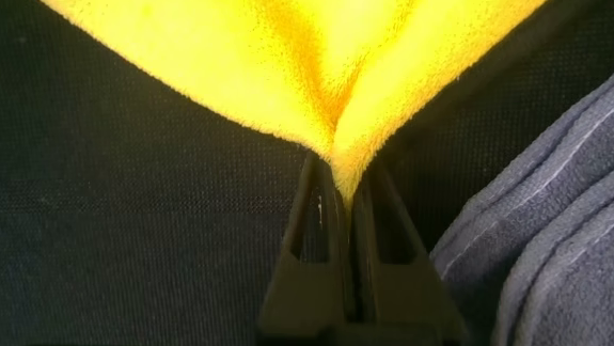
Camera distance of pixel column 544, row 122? I'd estimate 11.5 cm.
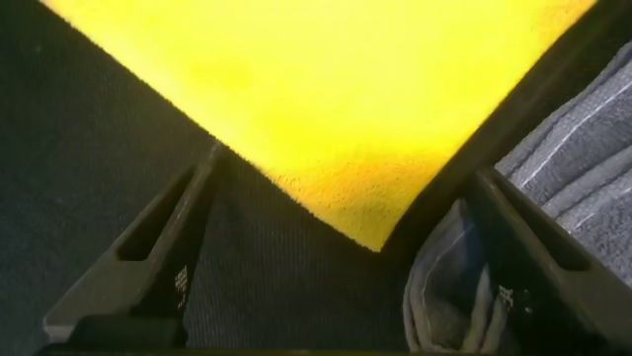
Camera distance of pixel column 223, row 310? I'd estimate 14.3 cm.
